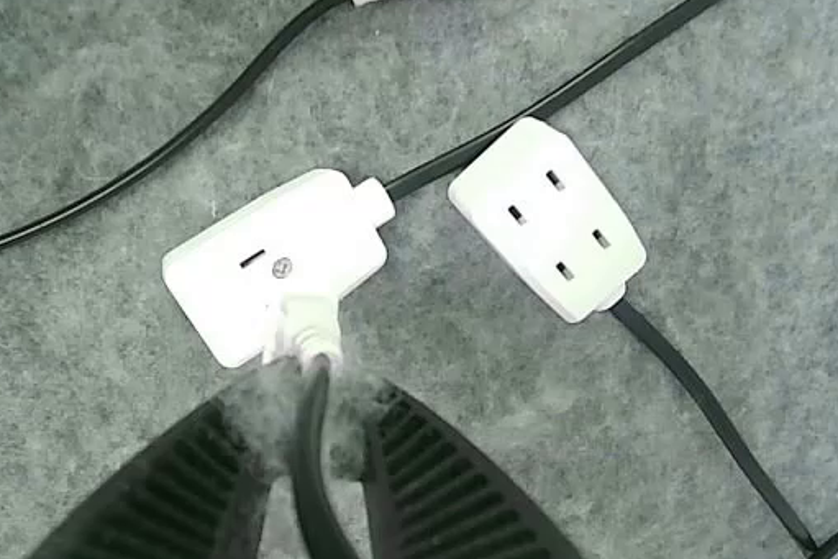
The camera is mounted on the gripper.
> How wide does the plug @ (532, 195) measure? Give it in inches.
1.2 in.
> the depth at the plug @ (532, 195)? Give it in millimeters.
177 mm.
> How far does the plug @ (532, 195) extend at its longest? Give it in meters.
0.052 m.
